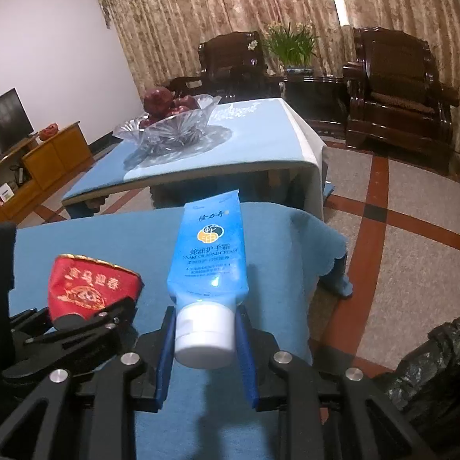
Input: Find the true width of the blue hand cream tube.
Output: 4.3 centimetres wide.
Input: Tell me the distance between the camera and the TV stand located at (53, 161).
Output: 222.0 centimetres from the camera.
Input: How far is the blue hand cream tube located at (208, 285) to the TV stand located at (53, 161)?
Output: 290.9 centimetres
Input: What depth would a depth sensor at the camera report for the blue hand cream tube?
Output: Its depth is about 12.5 centimetres.
